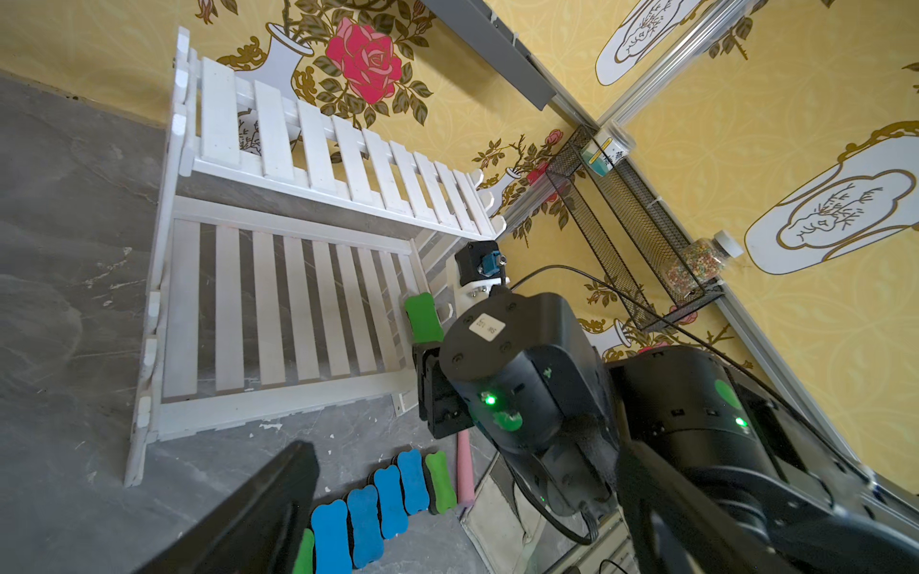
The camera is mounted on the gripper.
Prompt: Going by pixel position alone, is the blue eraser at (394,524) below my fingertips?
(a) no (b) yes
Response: b

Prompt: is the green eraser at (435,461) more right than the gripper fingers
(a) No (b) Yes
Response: a

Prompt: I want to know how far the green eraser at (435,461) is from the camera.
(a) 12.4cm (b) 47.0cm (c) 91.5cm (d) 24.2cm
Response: b

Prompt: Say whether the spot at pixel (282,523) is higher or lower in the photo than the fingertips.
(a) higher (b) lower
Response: b

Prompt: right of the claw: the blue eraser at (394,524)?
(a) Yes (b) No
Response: b

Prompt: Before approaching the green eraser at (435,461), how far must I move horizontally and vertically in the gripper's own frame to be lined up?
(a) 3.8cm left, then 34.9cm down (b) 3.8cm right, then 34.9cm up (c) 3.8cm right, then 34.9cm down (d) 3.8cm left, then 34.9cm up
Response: a

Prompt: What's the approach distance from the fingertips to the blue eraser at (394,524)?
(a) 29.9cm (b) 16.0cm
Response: b

